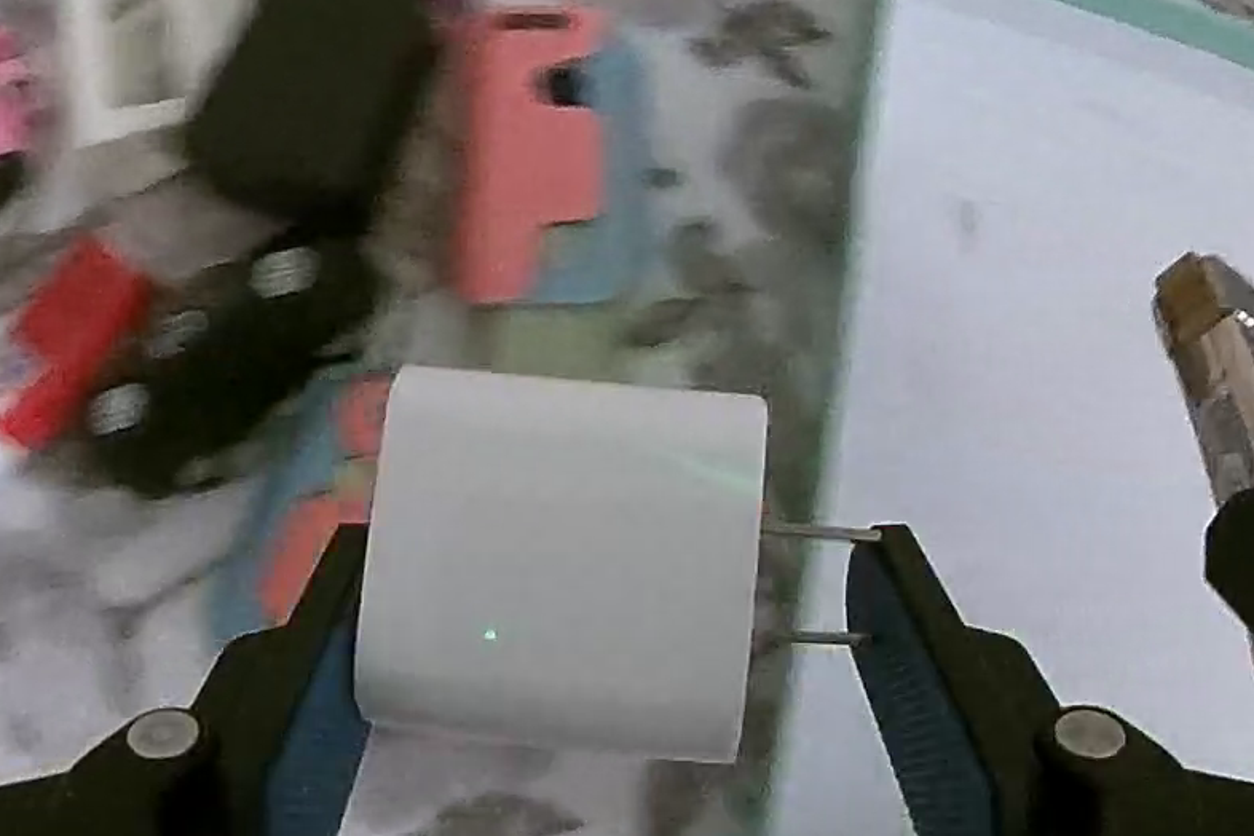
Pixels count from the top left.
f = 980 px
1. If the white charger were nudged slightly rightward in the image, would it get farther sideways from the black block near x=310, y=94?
Yes.
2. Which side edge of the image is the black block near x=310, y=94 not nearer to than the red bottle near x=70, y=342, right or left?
Left.
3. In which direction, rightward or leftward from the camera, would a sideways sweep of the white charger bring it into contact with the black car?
Leftward.
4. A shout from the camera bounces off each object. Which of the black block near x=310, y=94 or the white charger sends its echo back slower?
The black block.
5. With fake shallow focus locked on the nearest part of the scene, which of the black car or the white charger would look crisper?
The white charger.
